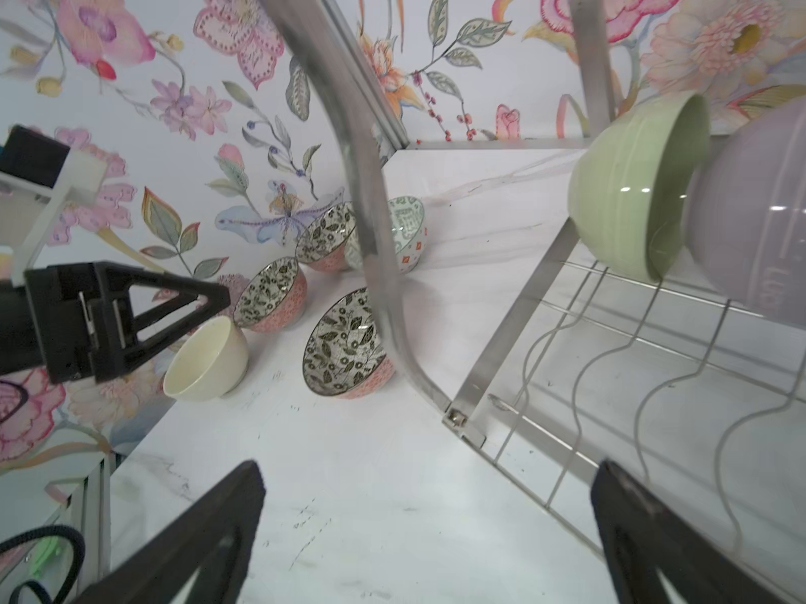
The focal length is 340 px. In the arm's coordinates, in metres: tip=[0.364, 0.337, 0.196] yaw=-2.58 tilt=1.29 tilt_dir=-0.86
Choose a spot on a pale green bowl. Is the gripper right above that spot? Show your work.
Pale green bowl: at (628, 193)
Spot straight below the gripper: (562, 567)
Offset right in the picture ≈ 0.107 m
Offset up in the picture ≈ 0.140 m
Picture right, in the arm's axes = (cos(yaw), sin(yaw)) = (cos(-2.58), sin(-2.58)) = (-0.846, -0.533)
Picture up, in the arm's axes = (-sin(yaw), cos(yaw)) = (0.533, -0.846)
Move = offset right × picture right + offset up × picture up = 0.107 × (-0.846, -0.533) + 0.140 × (0.533, -0.846) = (-0.016, -0.175) m
Goal = tip + move = (0.364, 0.337) + (-0.016, -0.175) = (0.348, 0.162) m
Length of the move = √((-0.016)² + (-0.175)²) = 0.176 m
Lined up (within 0.02 m)? 0.176 ≥ 0.02, so no
